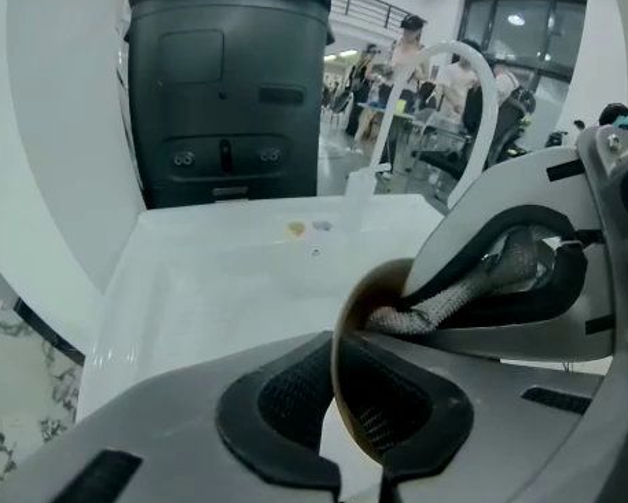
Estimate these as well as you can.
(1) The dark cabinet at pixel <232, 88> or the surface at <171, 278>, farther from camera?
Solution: The dark cabinet at pixel <232, 88> is deeper.
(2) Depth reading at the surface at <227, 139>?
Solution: Around 47.9 centimeters.
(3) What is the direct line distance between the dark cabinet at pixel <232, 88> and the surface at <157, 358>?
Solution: roughly 54.9 centimeters
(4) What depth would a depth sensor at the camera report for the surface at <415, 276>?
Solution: Around 10.3 centimeters.
